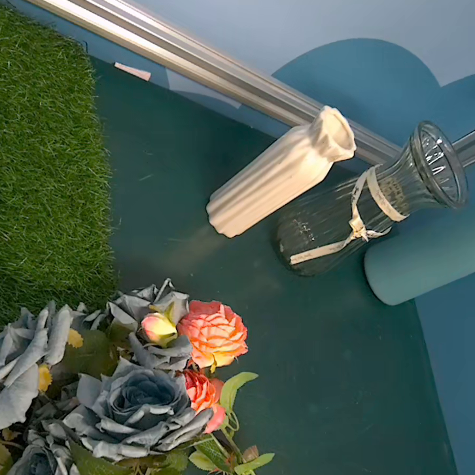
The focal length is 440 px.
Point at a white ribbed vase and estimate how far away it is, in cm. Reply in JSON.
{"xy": [289, 167], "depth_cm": 44.2}
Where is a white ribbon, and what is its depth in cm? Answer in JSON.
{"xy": [363, 233], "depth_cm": 50.9}
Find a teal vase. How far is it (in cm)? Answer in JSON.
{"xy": [433, 255], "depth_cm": 62.3}
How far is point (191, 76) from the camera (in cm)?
50.2
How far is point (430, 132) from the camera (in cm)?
47.2
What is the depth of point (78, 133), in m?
0.44
